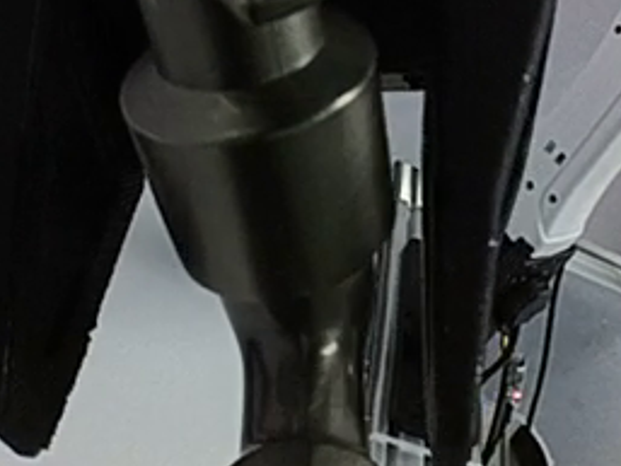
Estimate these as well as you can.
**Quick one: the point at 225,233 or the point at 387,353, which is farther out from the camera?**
The point at 387,353.

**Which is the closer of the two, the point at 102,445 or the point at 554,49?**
The point at 102,445.

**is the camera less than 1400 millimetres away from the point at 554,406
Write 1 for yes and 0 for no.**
1

